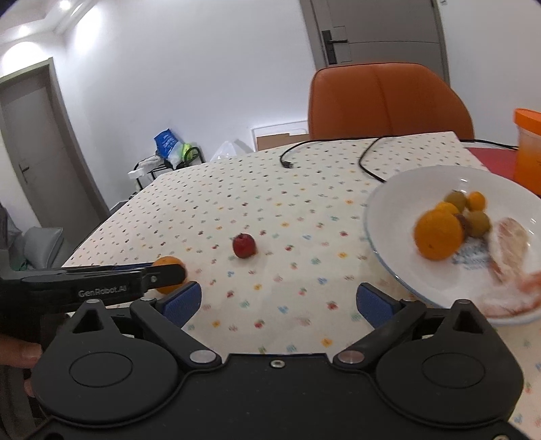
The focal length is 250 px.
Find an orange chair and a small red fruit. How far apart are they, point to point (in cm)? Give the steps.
Orange chair: pixel (389, 101), depth ≈ 56.9 cm
Small red fruit: pixel (243, 244), depth ≈ 25.0 cm
Difference in the image plane ≈ 47.9 cm
Depth difference = 56.9 - 25.0 = 31.9 cm
Straight-line distance = √(difference in the image plane² + depth difference²) = √(47.9² + 31.9²) = 57.6 cm
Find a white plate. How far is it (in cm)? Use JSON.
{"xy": [379, 216], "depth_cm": 20.9}
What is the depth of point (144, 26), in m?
1.32
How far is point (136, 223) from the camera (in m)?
0.40
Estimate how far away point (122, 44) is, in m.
1.42
